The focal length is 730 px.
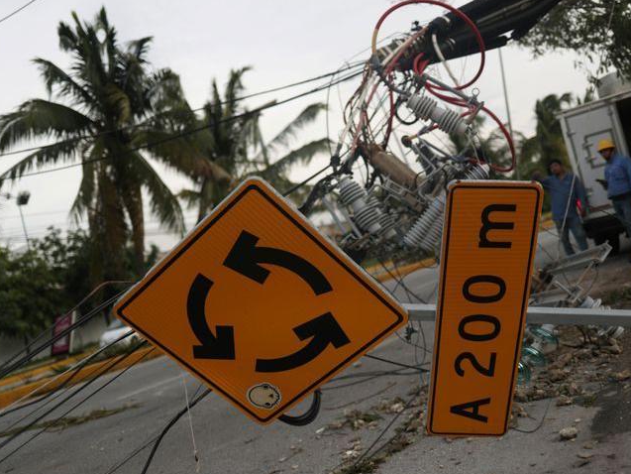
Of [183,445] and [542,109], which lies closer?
[183,445]

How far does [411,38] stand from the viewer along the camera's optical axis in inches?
283

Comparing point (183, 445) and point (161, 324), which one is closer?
point (161, 324)

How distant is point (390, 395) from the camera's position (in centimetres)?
670

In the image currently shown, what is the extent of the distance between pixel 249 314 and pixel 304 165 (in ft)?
70.0

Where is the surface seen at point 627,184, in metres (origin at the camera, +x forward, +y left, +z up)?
(10.36, -4.37, 0.73)

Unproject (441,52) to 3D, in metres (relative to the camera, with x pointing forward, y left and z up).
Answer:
(7.44, -1.27, 1.87)

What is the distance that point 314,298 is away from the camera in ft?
8.32

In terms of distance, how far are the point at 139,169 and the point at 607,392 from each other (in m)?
14.7

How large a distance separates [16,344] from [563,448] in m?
22.2

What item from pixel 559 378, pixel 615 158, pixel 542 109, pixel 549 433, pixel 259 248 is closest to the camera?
pixel 259 248

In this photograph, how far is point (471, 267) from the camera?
8.13ft

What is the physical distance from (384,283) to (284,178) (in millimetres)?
6051

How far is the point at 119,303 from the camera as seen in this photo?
252cm

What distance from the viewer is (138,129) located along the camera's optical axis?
19.1 m

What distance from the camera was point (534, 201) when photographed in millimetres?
2488

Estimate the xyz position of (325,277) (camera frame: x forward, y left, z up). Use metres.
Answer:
(2.53, -0.03, -0.14)

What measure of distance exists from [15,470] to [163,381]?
4.07m

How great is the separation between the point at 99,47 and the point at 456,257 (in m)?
18.2

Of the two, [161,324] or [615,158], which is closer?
[161,324]

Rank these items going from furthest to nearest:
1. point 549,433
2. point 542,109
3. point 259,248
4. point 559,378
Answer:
point 542,109, point 559,378, point 549,433, point 259,248

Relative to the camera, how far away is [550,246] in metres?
17.7

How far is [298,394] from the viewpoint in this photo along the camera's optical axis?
8.60 ft
